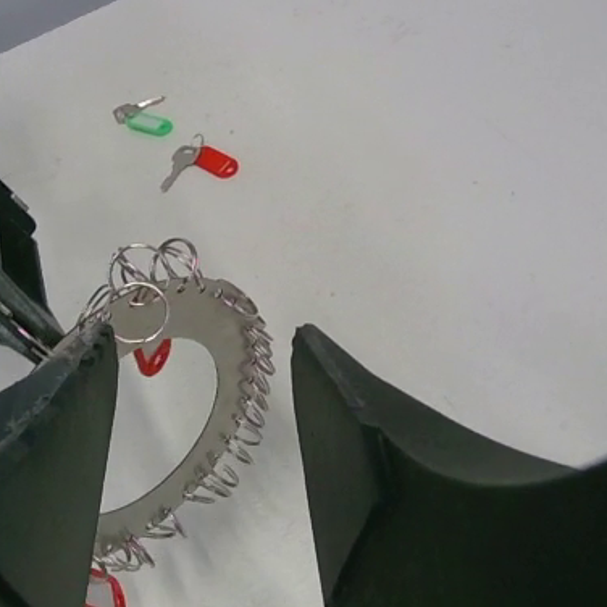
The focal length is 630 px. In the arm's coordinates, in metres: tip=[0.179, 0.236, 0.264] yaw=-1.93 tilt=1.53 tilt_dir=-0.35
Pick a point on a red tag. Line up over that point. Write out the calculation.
Red tag: pixel (210, 160)
Going straight down, the gripper lands at: (300, 564)
Gap right in the image: about -0.049 m
Gap up in the image: about 0.322 m
Image right, in the arm's axes = (cos(yaw), sin(yaw)) = (cos(-1.93), sin(-1.93)) = (-0.352, -0.936)
Image up, in the arm's axes = (-sin(yaw), cos(yaw)) = (0.936, -0.352)
Move = gap right * image right + gap up * image up = -0.049 * (-0.352, -0.936) + 0.322 * (0.936, -0.352) = (0.319, -0.067) m
New position = tip + move = (0.179, 0.236) + (0.319, -0.067) = (0.498, 0.169) m
Length of the move = sqrt(0.319^2 + (-0.067)^2) = 0.326 m
Lined up before the move (within 0.02 m)? 0.326 >= 0.02, so no
